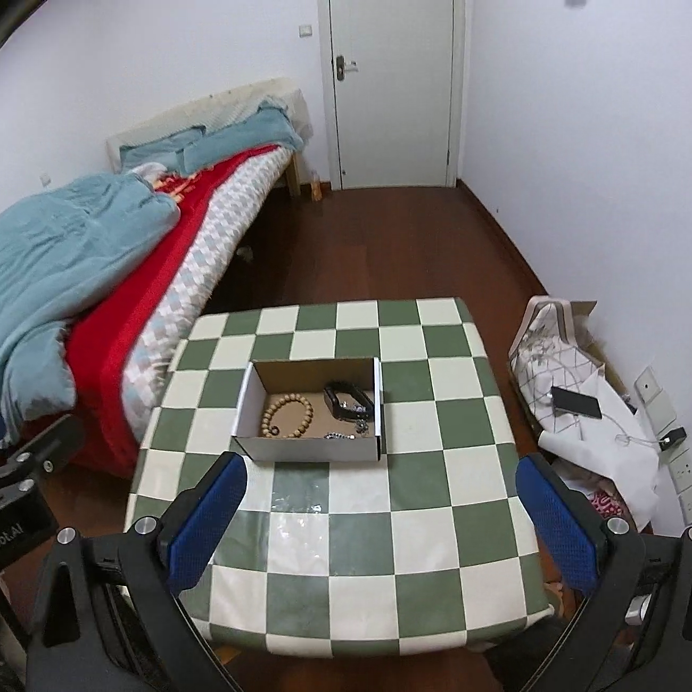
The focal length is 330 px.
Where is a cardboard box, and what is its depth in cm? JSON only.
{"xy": [311, 450], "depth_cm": 39.3}
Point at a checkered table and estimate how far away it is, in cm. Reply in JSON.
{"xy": [362, 543], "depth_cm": 35.0}
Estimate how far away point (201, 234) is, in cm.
84.2
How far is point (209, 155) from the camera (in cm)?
146.5
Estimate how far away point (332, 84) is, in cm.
158.4
